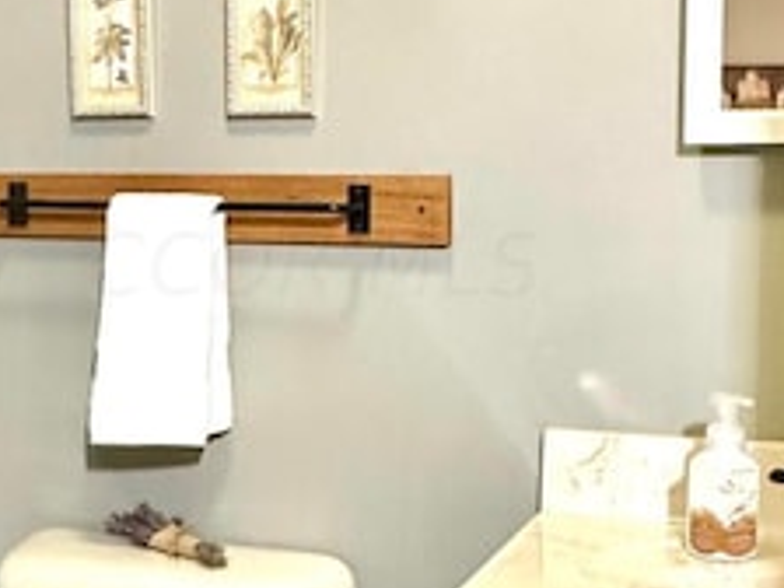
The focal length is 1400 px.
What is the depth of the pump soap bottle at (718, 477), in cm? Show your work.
Endpoints: (726, 394), (720, 558)
Real size ≈ 18.5 cm
Size in the image = √((726 − 720)² + (558 − 394)²) = 164 px
Depth = focal length × real size ÷ size in the image = 1400 × 18.5 ÷ 164 = 157.9 cm
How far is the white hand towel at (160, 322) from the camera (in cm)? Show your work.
Endpoints: (160, 193), (160, 452)
Real size ≈ 35.2 cm
Size in the image = 452 − 193 = 259 px
Depth = focal length × real size ÷ size in the image = 1400 × 35.2 ÷ 259 = 190.3 cm
